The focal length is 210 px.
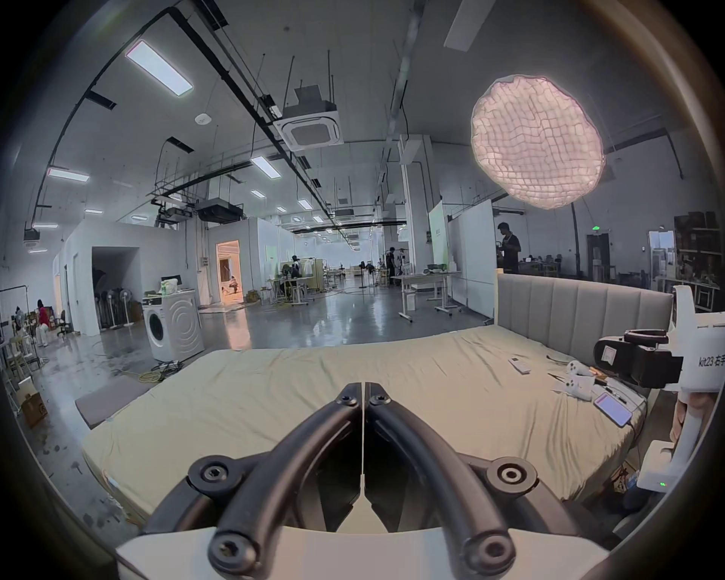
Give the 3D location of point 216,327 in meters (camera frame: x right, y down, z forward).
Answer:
(-3.078, 0.781, 3.833)

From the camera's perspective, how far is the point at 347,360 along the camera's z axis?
40.76 inches

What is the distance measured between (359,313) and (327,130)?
3.49 m

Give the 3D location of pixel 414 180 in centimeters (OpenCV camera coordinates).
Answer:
(159.1, -341.6, 595.7)

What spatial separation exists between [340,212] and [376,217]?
4.451 feet

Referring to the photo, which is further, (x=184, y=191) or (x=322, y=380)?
(x=184, y=191)

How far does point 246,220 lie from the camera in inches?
256.11

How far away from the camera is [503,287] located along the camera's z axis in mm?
1198

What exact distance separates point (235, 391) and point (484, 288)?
3368mm

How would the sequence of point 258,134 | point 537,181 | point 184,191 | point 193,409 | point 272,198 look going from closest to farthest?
point 193,409
point 537,181
point 258,134
point 184,191
point 272,198

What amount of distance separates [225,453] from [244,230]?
24.903 feet

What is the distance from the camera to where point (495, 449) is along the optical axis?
1.223 ft

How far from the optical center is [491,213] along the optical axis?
254.3cm

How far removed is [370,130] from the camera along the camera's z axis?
5.31 m

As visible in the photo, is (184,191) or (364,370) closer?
(364,370)

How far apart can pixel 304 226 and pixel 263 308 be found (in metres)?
3.57

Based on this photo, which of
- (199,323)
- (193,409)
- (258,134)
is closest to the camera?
(193,409)

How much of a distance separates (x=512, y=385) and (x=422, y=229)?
6.00 meters

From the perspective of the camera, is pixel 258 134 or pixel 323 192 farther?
pixel 323 192

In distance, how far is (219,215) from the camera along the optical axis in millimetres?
5875

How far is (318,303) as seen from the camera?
5752 millimetres

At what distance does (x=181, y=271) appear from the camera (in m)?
5.75

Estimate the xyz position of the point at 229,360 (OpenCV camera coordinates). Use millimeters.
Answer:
(-782, 408, 1065)
